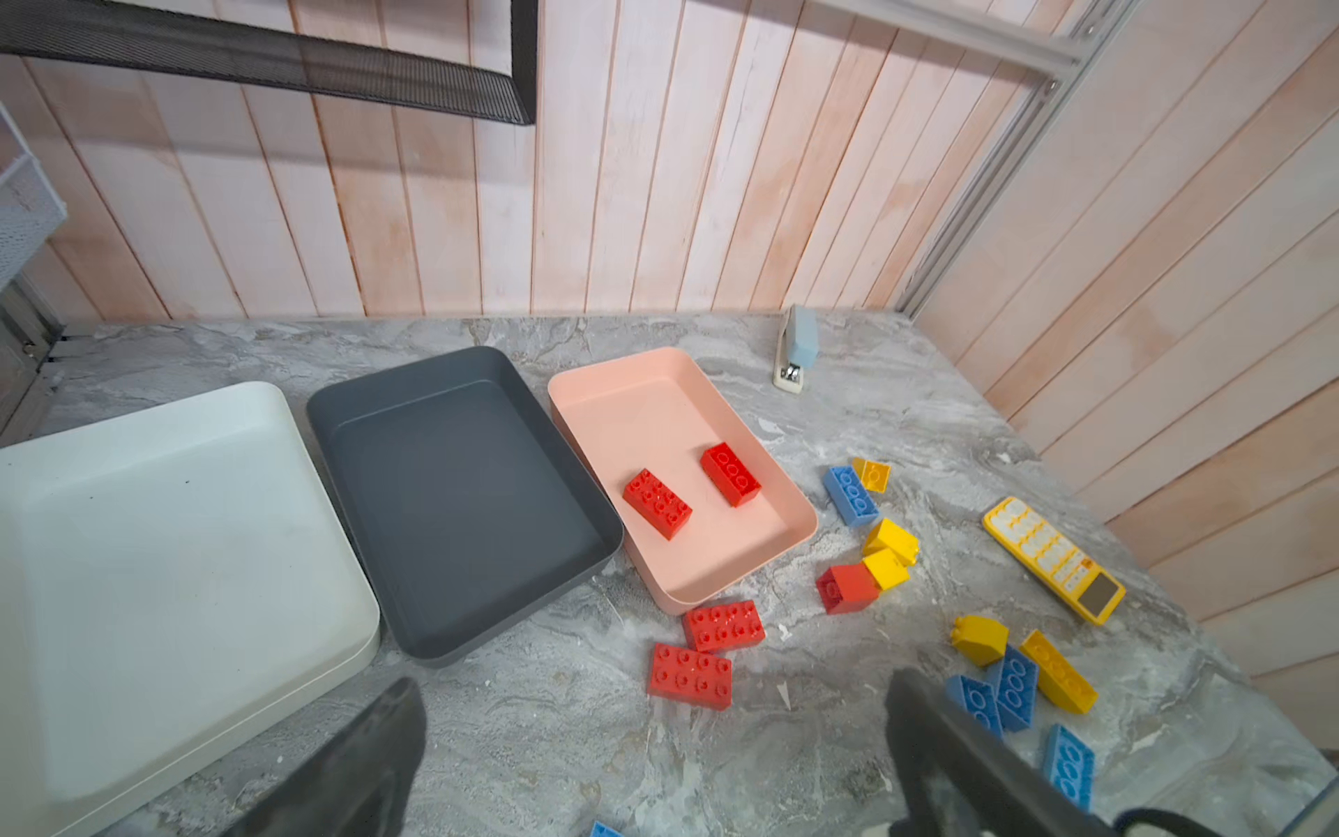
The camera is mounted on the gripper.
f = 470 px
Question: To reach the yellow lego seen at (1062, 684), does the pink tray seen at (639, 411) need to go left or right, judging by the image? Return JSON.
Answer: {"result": "right"}

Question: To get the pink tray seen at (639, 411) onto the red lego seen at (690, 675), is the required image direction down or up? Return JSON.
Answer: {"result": "down"}

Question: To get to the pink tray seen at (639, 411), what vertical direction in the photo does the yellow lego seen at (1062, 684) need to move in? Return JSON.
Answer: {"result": "up"}

